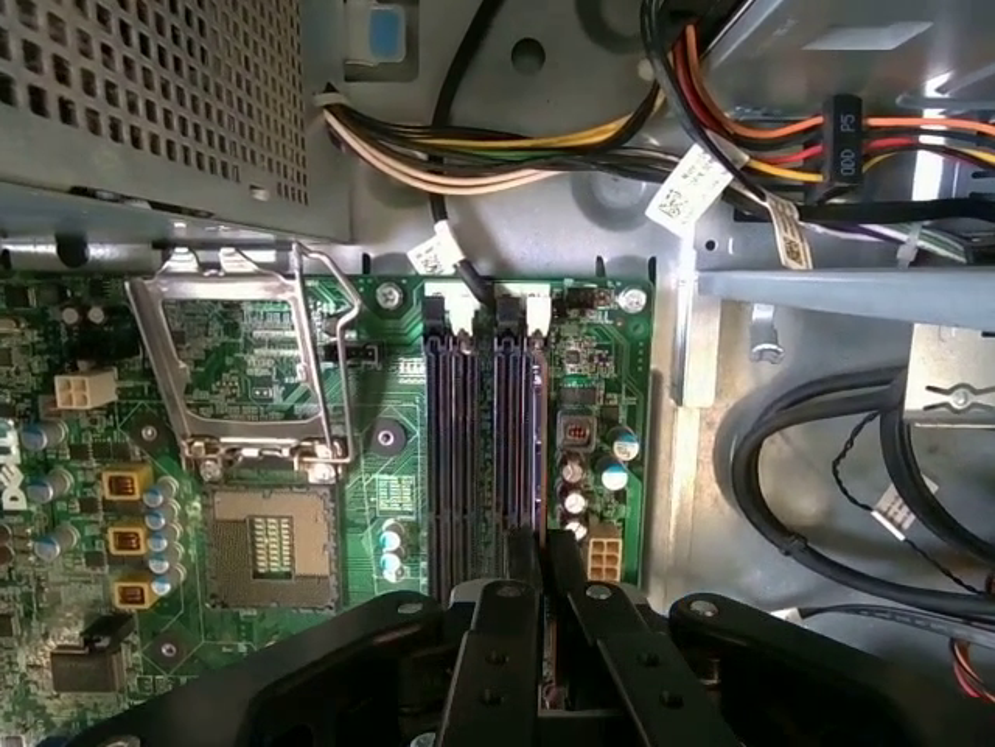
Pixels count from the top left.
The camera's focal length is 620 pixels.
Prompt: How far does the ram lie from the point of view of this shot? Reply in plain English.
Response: Somewhere near 18.3cm.

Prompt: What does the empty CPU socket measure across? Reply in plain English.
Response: Close to 4.1cm.

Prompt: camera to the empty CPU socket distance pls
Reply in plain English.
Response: Somewhere near 19.7cm.

